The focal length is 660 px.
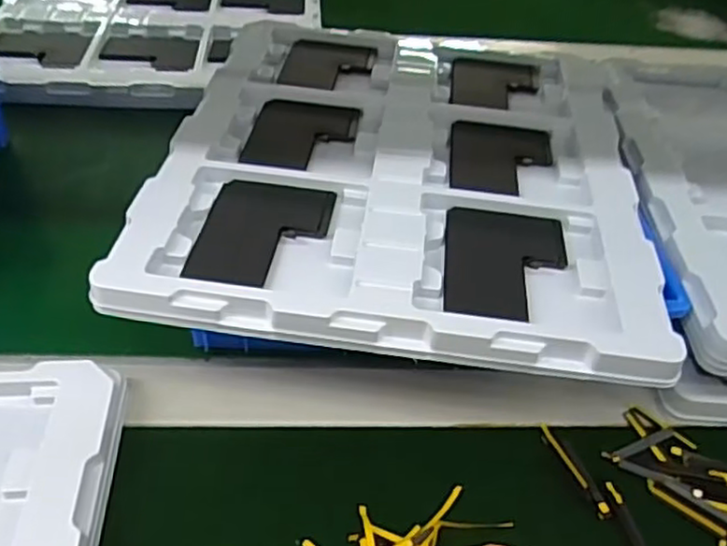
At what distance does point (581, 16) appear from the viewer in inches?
32.11

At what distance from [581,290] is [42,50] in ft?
1.753

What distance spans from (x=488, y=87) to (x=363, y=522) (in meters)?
0.332

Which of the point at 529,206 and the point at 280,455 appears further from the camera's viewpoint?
the point at 529,206

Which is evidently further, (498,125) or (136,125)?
(136,125)

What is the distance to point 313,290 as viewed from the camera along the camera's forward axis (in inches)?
12.65

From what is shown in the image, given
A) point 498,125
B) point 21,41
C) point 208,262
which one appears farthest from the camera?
point 21,41

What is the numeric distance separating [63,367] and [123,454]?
0.056 metres

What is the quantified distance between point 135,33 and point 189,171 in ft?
1.148

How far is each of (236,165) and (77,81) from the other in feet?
0.849

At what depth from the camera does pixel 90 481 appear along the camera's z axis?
0.307 meters

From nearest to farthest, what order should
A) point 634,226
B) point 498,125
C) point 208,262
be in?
point 208,262 → point 634,226 → point 498,125

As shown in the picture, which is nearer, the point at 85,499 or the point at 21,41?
the point at 85,499

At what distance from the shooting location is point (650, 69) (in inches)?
21.98

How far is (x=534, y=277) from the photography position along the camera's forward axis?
34.9 cm

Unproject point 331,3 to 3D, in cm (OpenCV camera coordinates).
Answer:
(-3.9, -32.3, 79.5)

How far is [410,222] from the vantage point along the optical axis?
362 mm

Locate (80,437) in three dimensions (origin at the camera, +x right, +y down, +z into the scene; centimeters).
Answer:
(-13.5, 7.8, 31.6)

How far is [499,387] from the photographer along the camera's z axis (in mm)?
381

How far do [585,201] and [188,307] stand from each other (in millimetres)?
235

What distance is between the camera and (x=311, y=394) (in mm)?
379

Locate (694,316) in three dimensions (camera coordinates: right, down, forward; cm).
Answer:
(17.8, 2.3, 35.6)

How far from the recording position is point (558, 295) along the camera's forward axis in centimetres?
34.0
